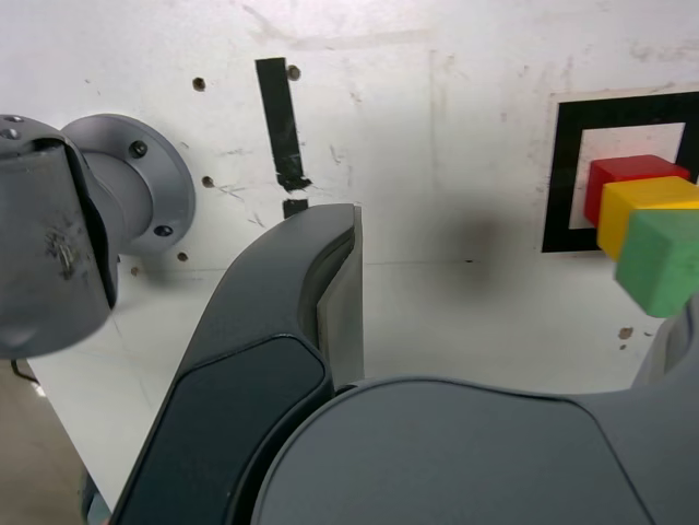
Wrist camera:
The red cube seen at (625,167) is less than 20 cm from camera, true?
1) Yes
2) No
2)
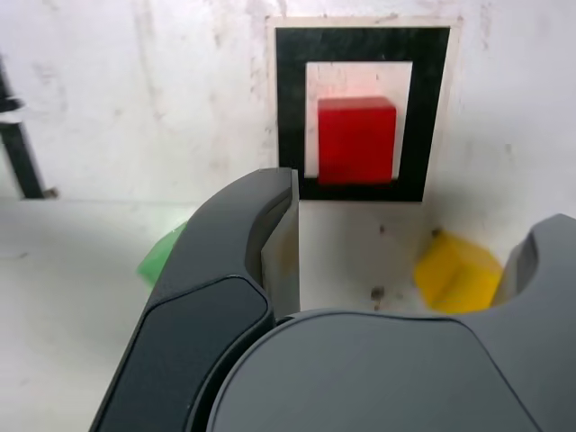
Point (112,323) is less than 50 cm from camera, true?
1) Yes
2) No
1)
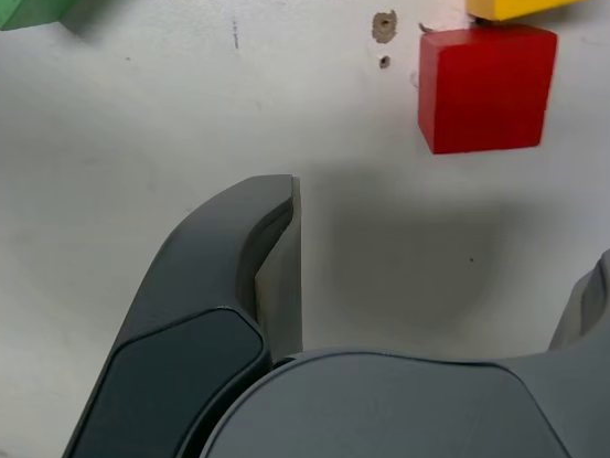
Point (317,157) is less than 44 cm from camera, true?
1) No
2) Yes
2)
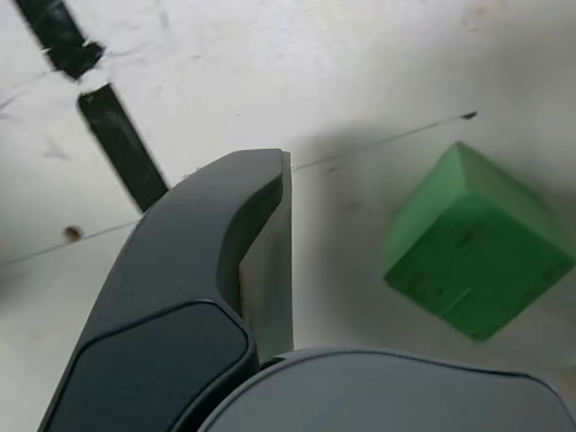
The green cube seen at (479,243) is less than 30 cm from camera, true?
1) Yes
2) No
1)
